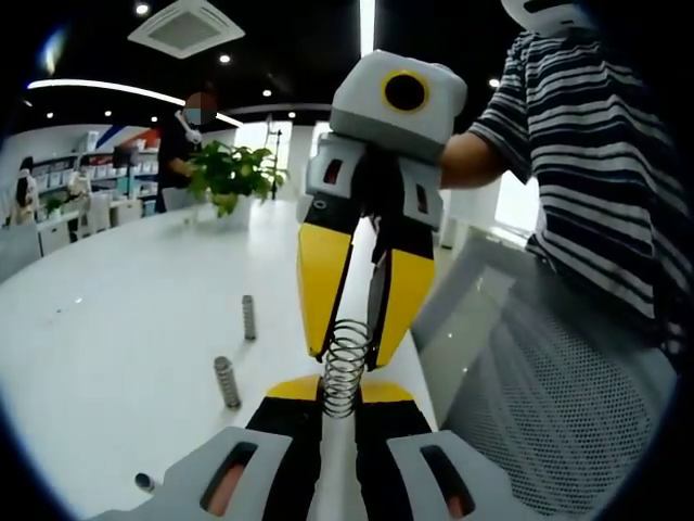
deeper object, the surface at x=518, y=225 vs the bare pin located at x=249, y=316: the surface at x=518, y=225
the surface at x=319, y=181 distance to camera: 11 centimeters
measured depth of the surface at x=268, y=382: 20 centimeters
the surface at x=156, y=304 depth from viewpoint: 27 centimeters
